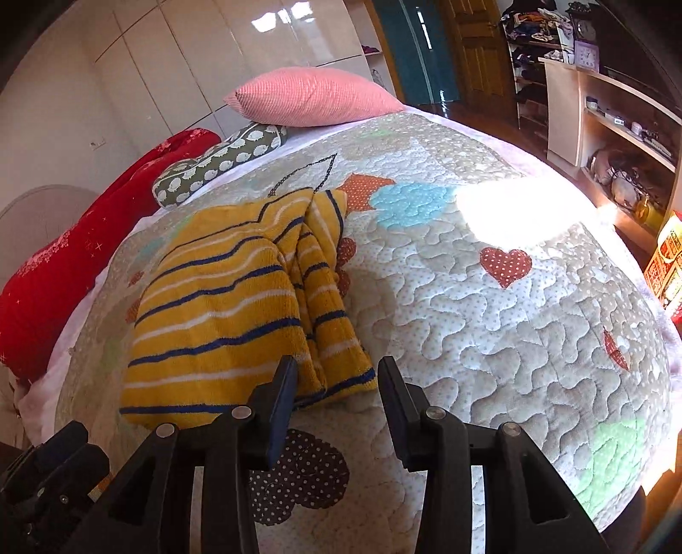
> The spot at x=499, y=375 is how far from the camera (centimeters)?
12.6 centimeters
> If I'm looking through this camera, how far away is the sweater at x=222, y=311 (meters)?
0.162 meters
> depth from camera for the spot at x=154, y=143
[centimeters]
164.3 centimeters
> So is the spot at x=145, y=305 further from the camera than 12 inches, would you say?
no
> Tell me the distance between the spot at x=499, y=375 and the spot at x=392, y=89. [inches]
110.7 inches
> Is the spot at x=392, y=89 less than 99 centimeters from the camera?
no
